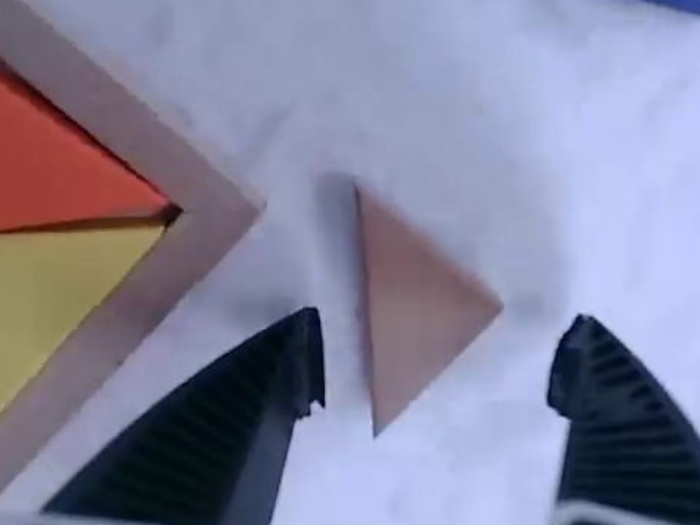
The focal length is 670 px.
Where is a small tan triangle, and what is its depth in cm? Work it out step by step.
Position in the image: (420, 301)
Edge pixels: (365, 311), (499, 302)
Apparent span = √((499 - 365)² + (311 - 302)²) = 134 px
Physical span ≈ 2.5 cm
Depth = focal length · physical span / apparent span = 670 · 2.5 / 134 = 12.5 cm
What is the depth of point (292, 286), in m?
0.122
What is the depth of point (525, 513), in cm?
14.0
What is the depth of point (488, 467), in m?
0.136
